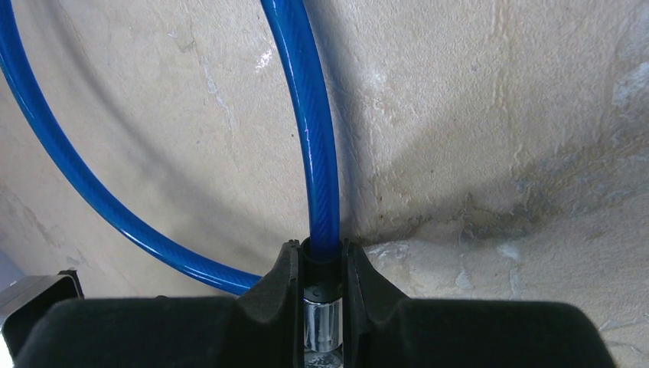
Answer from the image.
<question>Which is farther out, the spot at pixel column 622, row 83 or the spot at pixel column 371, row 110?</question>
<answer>spot at pixel column 371, row 110</answer>
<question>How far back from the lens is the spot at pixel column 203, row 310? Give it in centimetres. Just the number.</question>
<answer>3.4</answer>
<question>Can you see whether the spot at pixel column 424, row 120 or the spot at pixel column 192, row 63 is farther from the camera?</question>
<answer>spot at pixel column 192, row 63</answer>
